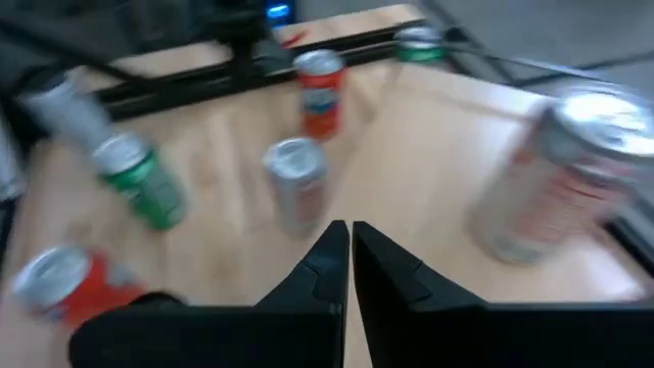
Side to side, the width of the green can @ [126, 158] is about five centimetres.
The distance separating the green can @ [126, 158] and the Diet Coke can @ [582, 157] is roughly thirty-eight centimetres.
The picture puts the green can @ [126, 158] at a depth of thirty-four centimetres.
